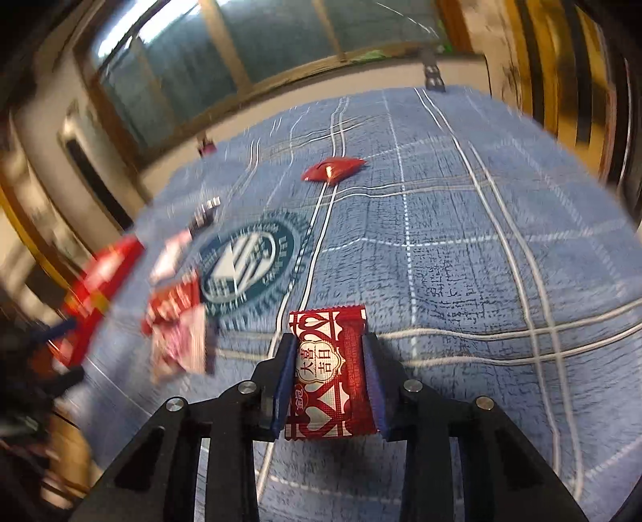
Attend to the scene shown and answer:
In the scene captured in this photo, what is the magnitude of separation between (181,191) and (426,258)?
536mm

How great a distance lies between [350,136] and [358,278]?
0.775ft

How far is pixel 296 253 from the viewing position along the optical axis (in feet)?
0.66

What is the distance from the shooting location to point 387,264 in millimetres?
159

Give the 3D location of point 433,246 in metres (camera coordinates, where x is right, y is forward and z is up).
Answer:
(0.073, 0.157, 0.020)

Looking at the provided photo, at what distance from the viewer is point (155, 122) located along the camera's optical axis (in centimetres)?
140.4

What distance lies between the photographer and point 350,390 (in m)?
0.10

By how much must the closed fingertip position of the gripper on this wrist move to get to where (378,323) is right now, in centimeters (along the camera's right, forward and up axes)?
(2.8, 0.5, 1.0)

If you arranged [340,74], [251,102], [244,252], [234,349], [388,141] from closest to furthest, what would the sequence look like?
1. [234,349]
2. [244,252]
3. [388,141]
4. [340,74]
5. [251,102]

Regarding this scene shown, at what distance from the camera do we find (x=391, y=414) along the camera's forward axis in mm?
66

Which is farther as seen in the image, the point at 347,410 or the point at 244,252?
the point at 244,252

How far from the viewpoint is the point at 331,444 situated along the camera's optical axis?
0.10m

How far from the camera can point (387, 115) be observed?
11.06 inches

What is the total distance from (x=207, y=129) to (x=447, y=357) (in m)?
1.82

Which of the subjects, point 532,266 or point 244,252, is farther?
point 244,252

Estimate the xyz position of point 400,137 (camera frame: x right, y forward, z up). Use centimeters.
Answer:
(8.8, 25.4, 16.7)

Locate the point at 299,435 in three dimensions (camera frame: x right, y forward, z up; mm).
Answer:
(-12, 91, -69)

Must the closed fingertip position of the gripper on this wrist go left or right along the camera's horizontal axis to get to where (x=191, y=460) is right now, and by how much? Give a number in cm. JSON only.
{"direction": "left", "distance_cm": 4.1}

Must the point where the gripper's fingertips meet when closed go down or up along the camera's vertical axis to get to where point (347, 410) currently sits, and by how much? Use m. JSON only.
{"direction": "down", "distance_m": 0.023}

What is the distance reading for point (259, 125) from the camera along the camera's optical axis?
1.752 feet

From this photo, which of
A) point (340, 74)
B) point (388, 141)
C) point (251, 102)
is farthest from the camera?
point (251, 102)

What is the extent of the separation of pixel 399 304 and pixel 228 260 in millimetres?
169

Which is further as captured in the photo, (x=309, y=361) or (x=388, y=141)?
(x=388, y=141)

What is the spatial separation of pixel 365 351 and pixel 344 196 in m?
0.17

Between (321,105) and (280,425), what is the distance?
0.53 metres

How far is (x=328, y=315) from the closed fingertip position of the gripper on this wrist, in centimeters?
1.6

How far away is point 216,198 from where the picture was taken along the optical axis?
0.34 meters
